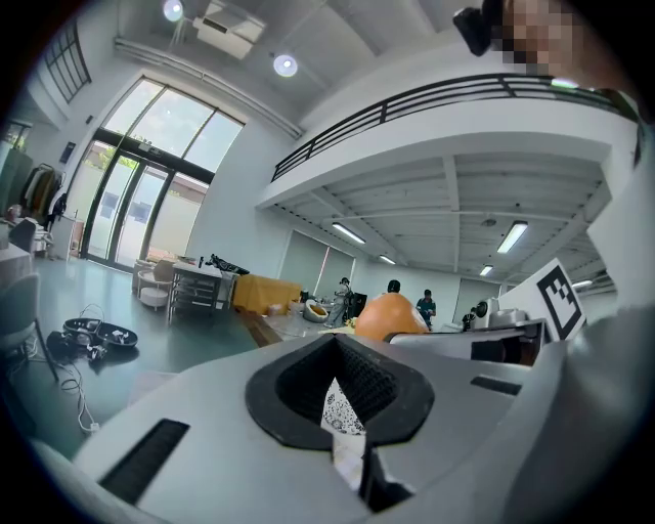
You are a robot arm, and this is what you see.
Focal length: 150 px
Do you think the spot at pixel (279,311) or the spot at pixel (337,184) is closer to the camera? the spot at pixel (337,184)
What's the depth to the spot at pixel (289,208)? about 3.78 meters
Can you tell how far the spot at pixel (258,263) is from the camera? about 3.69 meters
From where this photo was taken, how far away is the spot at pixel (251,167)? about 3.21 meters
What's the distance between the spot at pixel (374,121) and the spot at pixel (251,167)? about 3.04 meters
